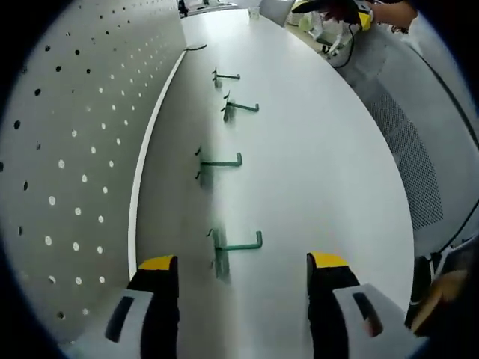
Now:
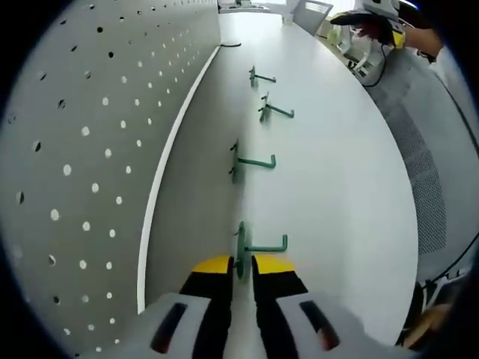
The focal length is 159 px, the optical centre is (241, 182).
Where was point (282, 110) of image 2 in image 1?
[246, 106]
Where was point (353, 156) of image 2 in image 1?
[326, 142]
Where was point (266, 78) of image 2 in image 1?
[230, 77]
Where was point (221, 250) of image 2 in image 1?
[198, 250]
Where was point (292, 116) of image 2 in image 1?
[256, 110]
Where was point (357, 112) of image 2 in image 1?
[328, 96]
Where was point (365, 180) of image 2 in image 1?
[341, 164]
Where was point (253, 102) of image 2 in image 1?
[216, 103]
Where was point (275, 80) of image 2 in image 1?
[239, 77]
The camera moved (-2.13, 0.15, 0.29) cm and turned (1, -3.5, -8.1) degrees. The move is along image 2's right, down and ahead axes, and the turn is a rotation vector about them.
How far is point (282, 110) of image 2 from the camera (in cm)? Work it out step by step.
Match in image 1: (246, 106)
Lens distortion: too large to triangulate
Estimated depth ≈ 18.9 cm
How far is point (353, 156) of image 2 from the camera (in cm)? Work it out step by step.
Match in image 1: (326, 142)
Lens distortion: too large to triangulate
Estimated depth ≈ 15.9 cm
